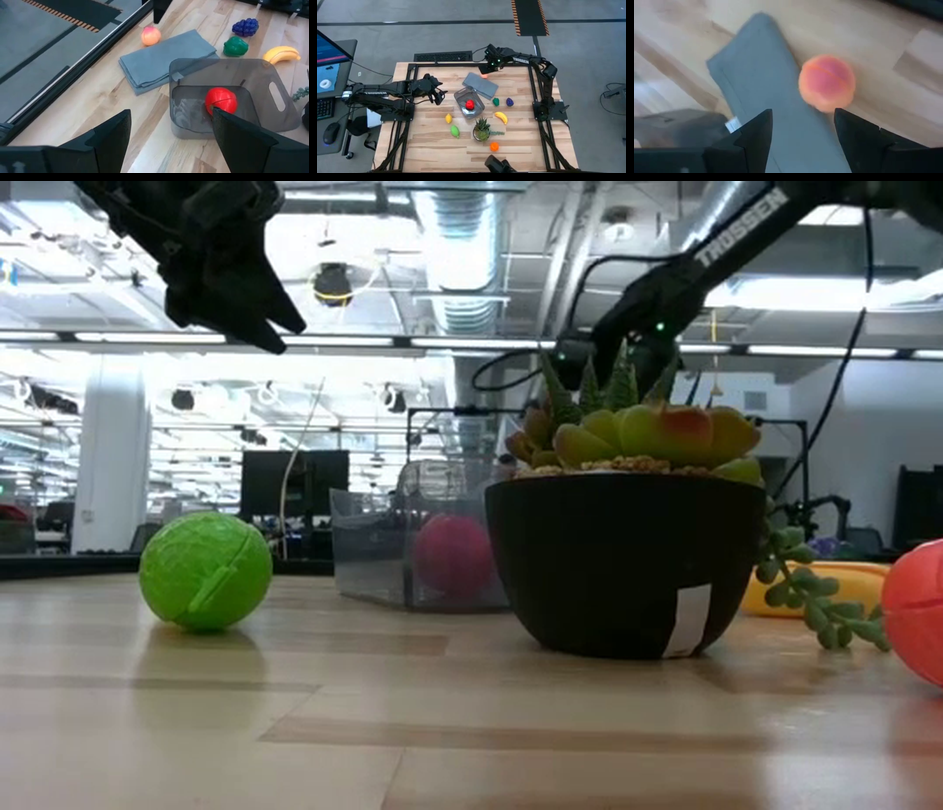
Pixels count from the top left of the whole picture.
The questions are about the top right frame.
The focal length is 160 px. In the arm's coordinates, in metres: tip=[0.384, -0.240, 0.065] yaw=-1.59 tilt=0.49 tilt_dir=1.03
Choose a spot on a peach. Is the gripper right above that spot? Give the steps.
Peach: pixel (827, 82)
Going straight down, the gripper lands at: (817, 103)
Gap right in the image ≈ 0.010 m
Gap up in the image ≈ 0.019 m
Image right, in the arm's axes = (cos(yaw), sin(yaw)) = (cos(-1.59), sin(-1.59)) = (-0.019, -1.000)
Image up, in the arm's axes = (-sin(yaw), cos(yaw)) = (1.000, -0.019)
Move = gap right × image right + gap up × image up = 0.010 × (-0.019, -1.000) + 0.019 × (1.000, -0.019) = (0.019, -0.010) m
New position = tip + move = (0.384, -0.240) + (0.019, -0.010) = (0.403, -0.250) m
Distance to move = √(0.019² + (-0.010)²) = 0.021 m
Lined up (within 0.02 m)? 0.021 ≥ 0.02, so no
